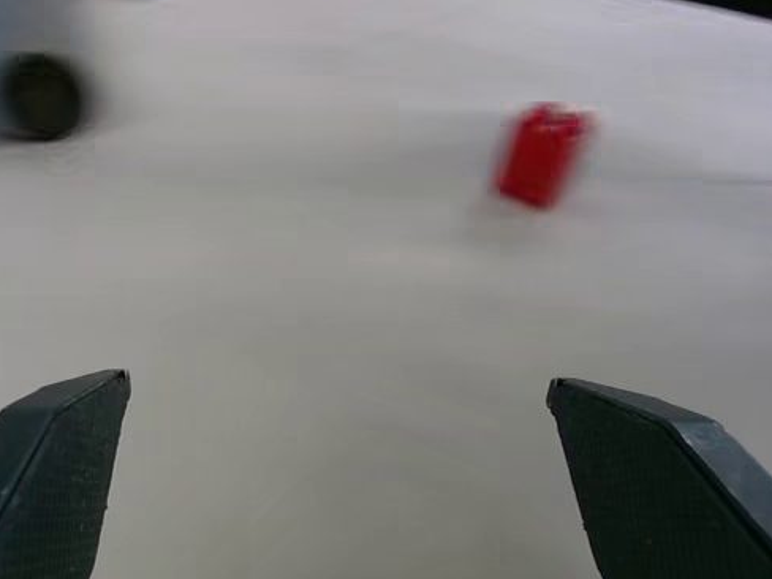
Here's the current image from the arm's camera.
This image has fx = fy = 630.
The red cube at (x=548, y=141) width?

3.1 cm

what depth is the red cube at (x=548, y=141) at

28.3 cm

